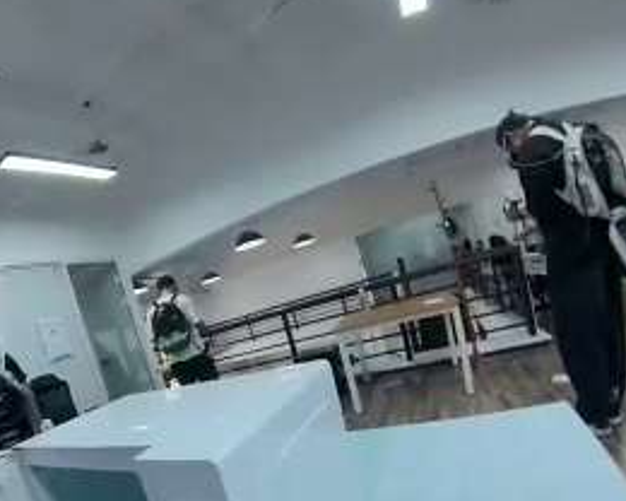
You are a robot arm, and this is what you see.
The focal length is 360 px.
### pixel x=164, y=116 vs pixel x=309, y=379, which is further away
pixel x=164, y=116

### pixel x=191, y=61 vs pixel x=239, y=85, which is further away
pixel x=239, y=85

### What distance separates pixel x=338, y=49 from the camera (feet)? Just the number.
12.7

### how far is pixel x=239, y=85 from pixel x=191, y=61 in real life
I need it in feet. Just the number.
2.5

